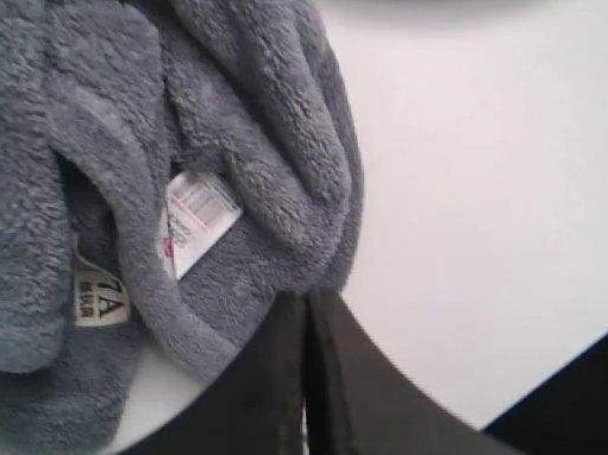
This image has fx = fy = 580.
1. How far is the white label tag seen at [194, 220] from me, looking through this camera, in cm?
About 23.6 cm.
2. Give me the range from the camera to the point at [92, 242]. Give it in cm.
About 20.2 cm.
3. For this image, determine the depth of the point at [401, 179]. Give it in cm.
About 26.1 cm.
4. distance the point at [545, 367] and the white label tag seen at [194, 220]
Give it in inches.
About 7.1 in.
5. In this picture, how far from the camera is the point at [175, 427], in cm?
About 6.7 cm.
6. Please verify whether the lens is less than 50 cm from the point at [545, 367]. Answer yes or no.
Yes.
